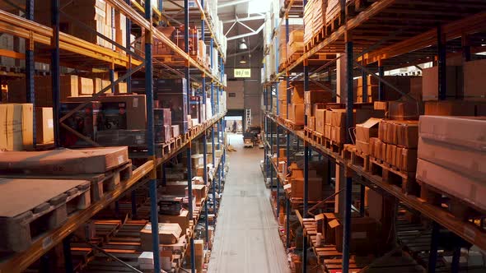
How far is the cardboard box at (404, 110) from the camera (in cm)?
335.9
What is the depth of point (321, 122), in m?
5.402
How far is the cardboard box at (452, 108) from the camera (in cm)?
280.5
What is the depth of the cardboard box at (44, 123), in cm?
369.1
